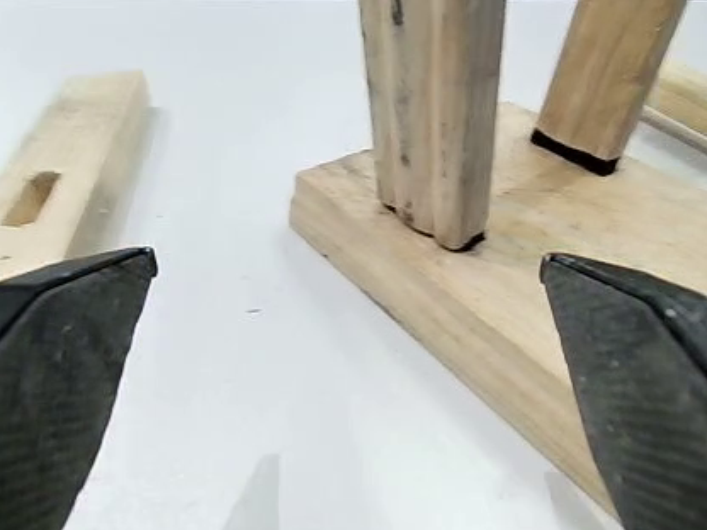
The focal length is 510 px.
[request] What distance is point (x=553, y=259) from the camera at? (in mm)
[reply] approx. 92 millimeters
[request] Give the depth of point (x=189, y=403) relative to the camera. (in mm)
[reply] approx. 146 millimeters
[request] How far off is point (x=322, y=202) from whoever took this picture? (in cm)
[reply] approx. 18.7 centimeters
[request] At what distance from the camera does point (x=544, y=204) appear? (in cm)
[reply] approx. 19.1 centimeters
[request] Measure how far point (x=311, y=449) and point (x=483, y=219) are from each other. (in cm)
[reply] approx. 8.7 centimeters
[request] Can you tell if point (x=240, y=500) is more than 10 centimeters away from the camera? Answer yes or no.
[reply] yes
